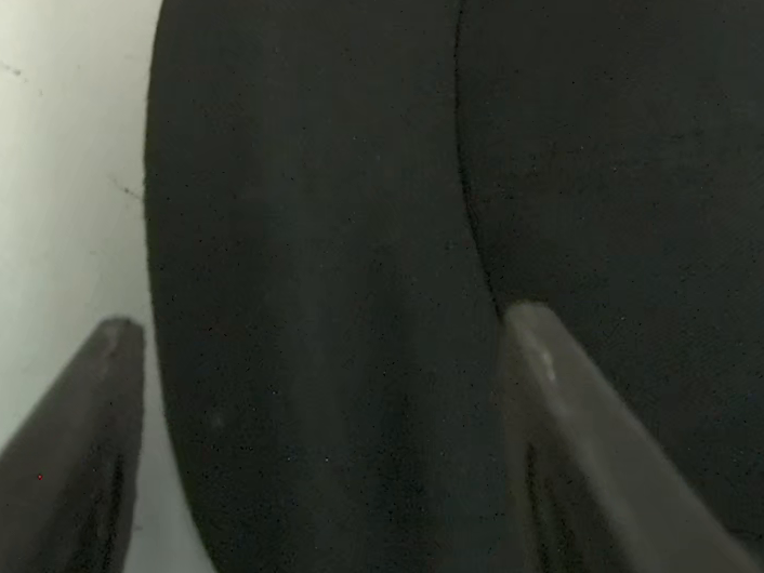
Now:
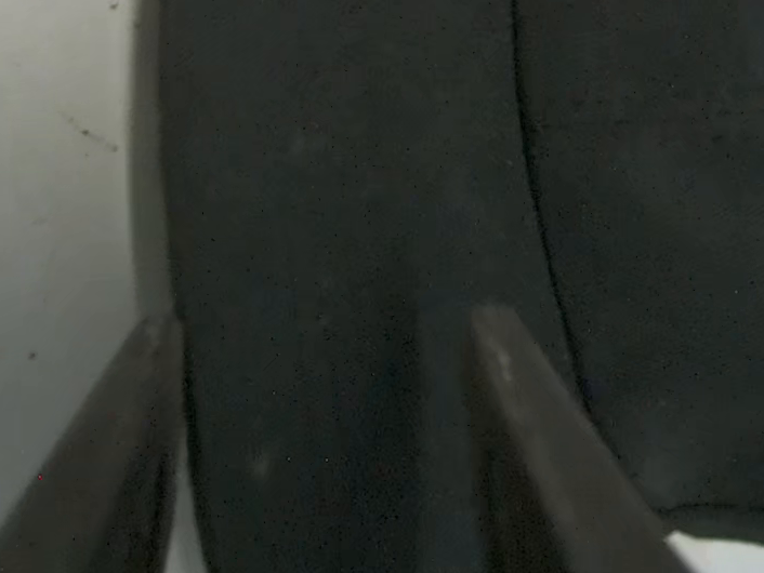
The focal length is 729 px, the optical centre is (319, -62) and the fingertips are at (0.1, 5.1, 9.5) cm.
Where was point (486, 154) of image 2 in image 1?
[428, 203]
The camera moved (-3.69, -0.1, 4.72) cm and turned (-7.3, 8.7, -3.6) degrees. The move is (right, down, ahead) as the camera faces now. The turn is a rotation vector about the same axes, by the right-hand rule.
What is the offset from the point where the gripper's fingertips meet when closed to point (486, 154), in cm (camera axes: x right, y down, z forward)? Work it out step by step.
In image 1: (428, 203)
Lens distortion: small
With the camera's turn undone = (428, 203) rotated by (7.3, -8.7, 3.6) degrees = (301, 103)
Disparity in x = 301 - 486 = -185 px
Pixels from centre = 301 - 319 = -18 px
Depth = (focal length × move right - pixels from centre × move ahead) / disparity = (729 × (-3.69) - (-18) × 4.72) / (-185) = (-2690.01 - (-84.96)) / (-185) = -2605.05 / (-185) = 14.1 cm
Right of the camera ≈ 3.2 cm
Down from the camera ≈ 3.9 cm
From the fingertips = (right, down, depth) - fingertips = (3.2, 3.9, 14.1) - (0.1, 5.1, 9.5) = (3.1, -1.2, 4.6) cm
Between the fingers? no
